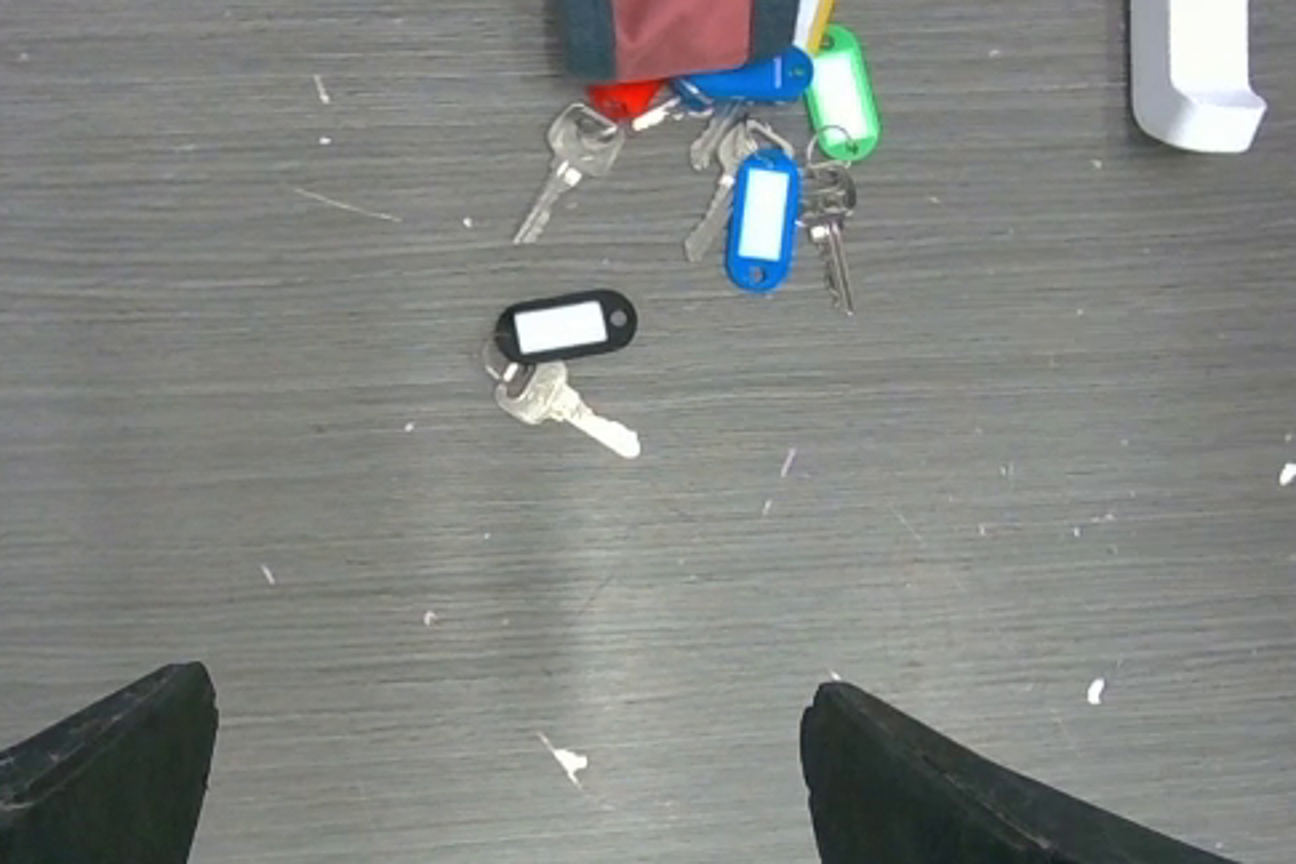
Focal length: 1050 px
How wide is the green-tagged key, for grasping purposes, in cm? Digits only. 2
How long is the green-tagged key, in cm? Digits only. 5
